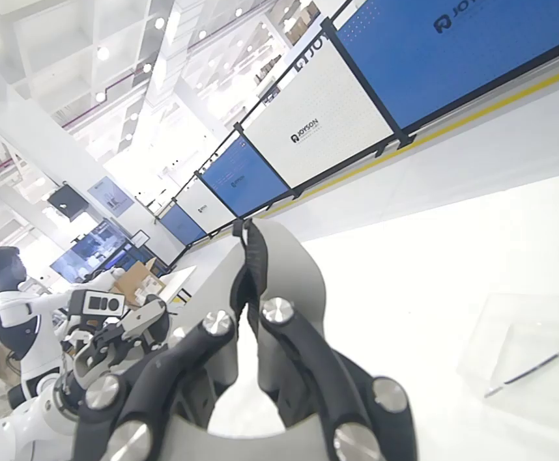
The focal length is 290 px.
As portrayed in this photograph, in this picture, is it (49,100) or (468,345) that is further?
(49,100)

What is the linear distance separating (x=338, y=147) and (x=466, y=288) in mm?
2663

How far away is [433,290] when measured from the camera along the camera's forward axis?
0.40 metres

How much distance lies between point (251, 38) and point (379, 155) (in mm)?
5008

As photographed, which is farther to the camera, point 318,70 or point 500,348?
point 318,70

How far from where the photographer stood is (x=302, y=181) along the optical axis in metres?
3.36

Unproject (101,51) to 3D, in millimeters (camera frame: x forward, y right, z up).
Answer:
(4435, -2734, 2720)

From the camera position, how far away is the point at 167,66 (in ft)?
18.35

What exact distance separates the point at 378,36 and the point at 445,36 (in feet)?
1.37

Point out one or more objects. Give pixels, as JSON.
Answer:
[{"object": "clear tray", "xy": [516, 321]}]

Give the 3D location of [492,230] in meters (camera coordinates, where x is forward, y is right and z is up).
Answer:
(0.407, 0.290, -0.001)

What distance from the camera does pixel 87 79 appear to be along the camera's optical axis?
15.166ft

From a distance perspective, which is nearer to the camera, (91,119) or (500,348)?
(500,348)

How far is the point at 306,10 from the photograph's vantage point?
18.409ft

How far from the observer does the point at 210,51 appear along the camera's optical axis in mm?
6110

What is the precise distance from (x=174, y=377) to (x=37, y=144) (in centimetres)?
458.1

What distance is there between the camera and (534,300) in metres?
0.30

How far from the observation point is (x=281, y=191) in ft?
11.85
